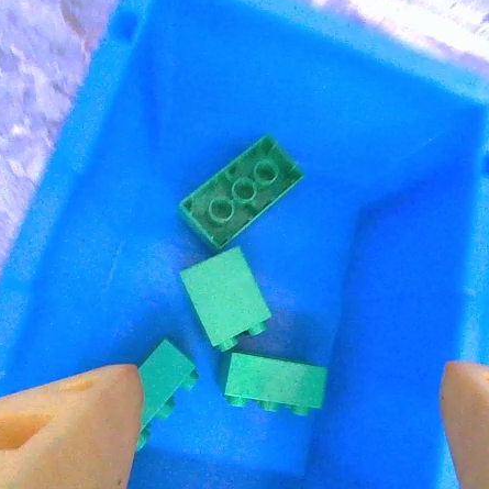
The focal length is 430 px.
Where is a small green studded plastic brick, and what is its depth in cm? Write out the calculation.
Location: (220, 285)
Opposite edges: (209, 259), (242, 332)
Apparent span = sqrt((242 - 209)**2 + (332 - 259)**2) = 80 px
Physical span ~ 3.8 cm
Depth = focal length * physical span / apparent span = 430 * 3.8 / 80 = 20.4 cm
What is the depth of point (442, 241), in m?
0.17
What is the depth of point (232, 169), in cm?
23.6
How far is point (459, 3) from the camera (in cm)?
33.2
